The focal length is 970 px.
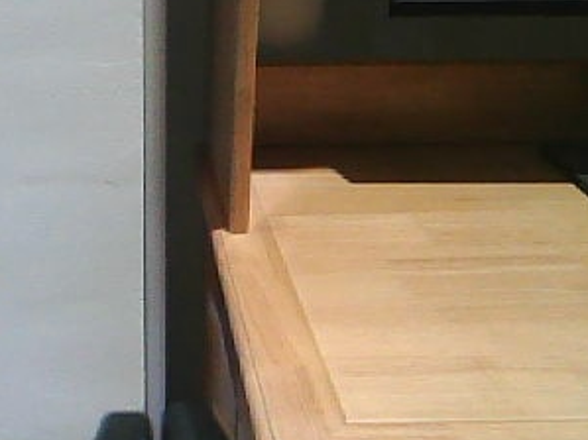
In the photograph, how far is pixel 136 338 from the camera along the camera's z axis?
76.1 cm

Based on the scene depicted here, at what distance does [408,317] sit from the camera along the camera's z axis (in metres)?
0.626

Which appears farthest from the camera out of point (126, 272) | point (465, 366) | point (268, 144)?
point (268, 144)

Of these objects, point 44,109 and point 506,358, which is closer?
point 506,358

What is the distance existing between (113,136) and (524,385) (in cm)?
32.6

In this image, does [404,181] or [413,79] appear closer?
[404,181]

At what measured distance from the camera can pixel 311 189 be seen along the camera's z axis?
32.82 inches

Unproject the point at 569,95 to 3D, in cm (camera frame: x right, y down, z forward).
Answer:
(25.4, -11.7, 96.9)

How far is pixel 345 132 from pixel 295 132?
4.7 cm

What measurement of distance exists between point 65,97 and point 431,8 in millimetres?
300

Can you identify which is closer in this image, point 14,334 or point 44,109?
point 44,109

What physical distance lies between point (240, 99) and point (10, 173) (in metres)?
0.177

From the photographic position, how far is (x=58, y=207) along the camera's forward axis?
27.92 inches

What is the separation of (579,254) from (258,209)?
0.778ft

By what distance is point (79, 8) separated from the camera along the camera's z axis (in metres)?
0.659

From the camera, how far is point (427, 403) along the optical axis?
535mm

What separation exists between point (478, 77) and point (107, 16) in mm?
412

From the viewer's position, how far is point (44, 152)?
0.692 meters

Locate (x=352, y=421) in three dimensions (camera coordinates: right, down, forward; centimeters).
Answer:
(3.0, 10.4, 51.3)

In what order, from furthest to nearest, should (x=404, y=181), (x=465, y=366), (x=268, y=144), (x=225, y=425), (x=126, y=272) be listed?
1. (x=268, y=144)
2. (x=404, y=181)
3. (x=126, y=272)
4. (x=225, y=425)
5. (x=465, y=366)

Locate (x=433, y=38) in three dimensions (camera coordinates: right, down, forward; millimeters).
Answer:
(133, -177, 983)

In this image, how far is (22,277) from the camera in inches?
28.58

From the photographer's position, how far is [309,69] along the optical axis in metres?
0.922
